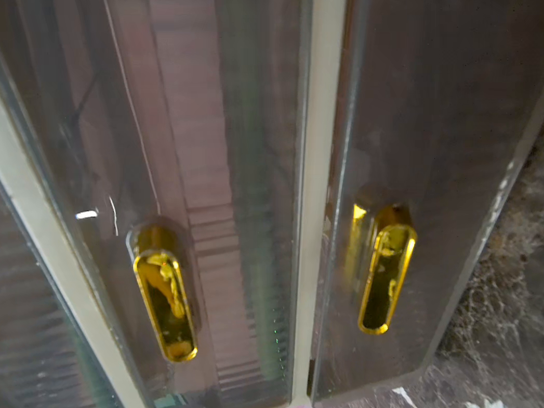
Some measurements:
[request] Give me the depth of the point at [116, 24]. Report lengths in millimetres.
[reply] 75 mm.
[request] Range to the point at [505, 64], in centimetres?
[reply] 9.8 cm.
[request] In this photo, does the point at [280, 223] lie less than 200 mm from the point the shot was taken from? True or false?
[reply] True.
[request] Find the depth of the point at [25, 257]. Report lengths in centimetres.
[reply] 9.6 cm.
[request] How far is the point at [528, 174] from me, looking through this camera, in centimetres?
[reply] 12.8 cm.
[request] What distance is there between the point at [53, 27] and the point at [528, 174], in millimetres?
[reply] 150 mm.
